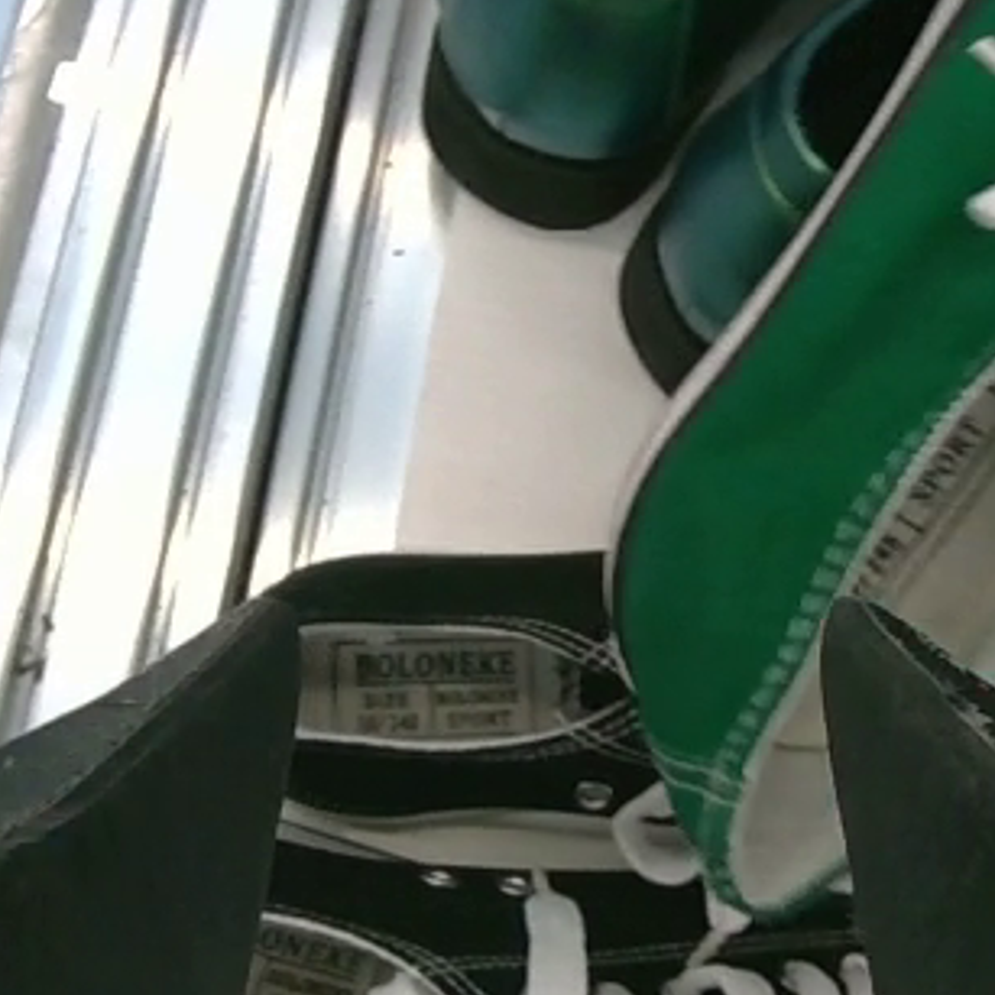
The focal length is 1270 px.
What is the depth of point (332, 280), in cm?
35.5
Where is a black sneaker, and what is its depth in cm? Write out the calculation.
Position in the image: (468, 714)
Endpoints: (463, 555), (463, 860)
Apparent size = 860 - 555 = 305 px
True size ~ 6.9 cm
Distance from the camera = focal length * true size / apparent size = 1270 * 6.9 / 305 = 28.7 cm
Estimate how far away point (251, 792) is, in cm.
12.8
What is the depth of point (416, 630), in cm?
27.0
